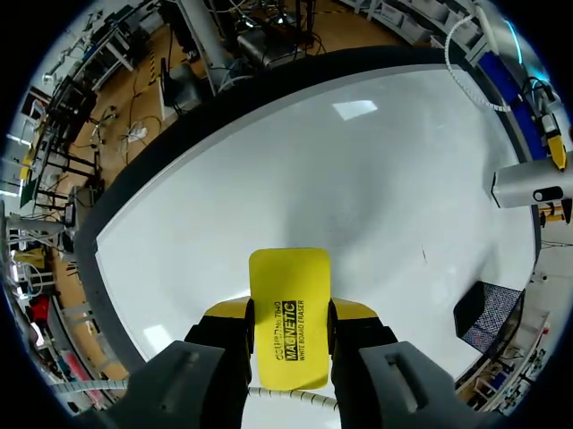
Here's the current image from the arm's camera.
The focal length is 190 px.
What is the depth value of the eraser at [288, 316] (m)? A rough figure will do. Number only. 0.10
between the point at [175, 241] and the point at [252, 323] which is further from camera point at [175, 241]
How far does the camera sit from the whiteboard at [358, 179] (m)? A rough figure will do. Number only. 0.18
